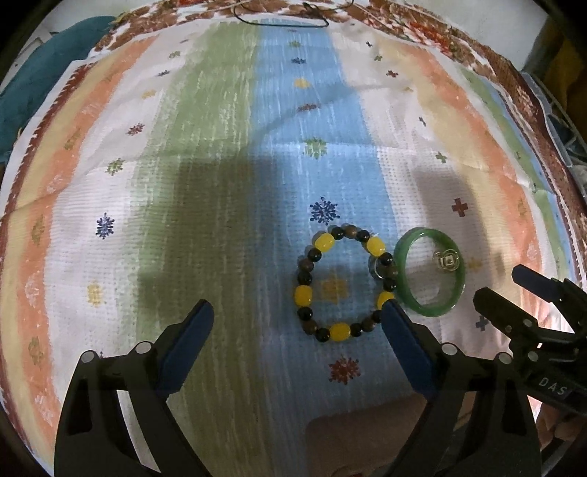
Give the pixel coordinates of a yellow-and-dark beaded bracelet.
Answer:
(340, 285)

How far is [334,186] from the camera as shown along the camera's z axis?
176 mm

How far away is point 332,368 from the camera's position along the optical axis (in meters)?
0.134

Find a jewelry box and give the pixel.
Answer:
(366, 419)

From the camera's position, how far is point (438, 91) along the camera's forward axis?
26.6 cm

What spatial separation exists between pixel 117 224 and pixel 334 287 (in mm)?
180

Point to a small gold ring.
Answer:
(446, 261)

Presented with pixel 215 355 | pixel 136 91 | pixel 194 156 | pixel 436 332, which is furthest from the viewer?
pixel 136 91

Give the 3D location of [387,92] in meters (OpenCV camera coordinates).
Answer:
(0.114, -0.188, 0.222)

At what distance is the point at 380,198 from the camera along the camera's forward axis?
176 mm

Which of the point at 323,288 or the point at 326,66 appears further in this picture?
the point at 326,66

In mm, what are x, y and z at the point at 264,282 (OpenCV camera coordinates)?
(-22, 27, 148)

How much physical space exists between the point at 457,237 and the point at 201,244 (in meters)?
0.220

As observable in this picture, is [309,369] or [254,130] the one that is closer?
[309,369]

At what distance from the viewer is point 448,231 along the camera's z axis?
0.175m

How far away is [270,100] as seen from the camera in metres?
0.200

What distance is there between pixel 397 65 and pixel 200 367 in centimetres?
47.0

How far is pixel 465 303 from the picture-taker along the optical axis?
0.156 meters

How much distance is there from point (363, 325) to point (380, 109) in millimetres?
223

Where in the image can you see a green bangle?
(431, 274)

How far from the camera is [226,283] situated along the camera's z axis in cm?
14.3
